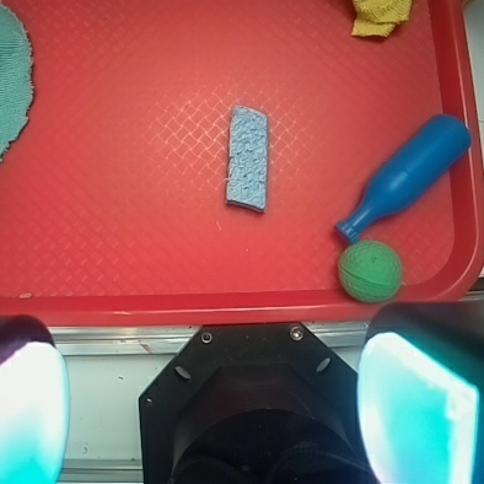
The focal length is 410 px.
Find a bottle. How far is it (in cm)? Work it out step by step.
Pixel: (426, 157)
Opposite edges: (344, 236), (461, 123)
Size in pixels = √((461 − 344)² + (236 − 123)²) = 163 px
True size ≈ 10.7 cm
Depth = focal length × true size ÷ size in pixels = 410 × 10.7 ÷ 163 = 26.9 cm
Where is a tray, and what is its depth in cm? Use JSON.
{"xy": [166, 22], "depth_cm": 30.9}
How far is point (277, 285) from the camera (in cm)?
28.3
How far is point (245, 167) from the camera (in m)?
0.28
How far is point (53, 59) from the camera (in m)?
0.31
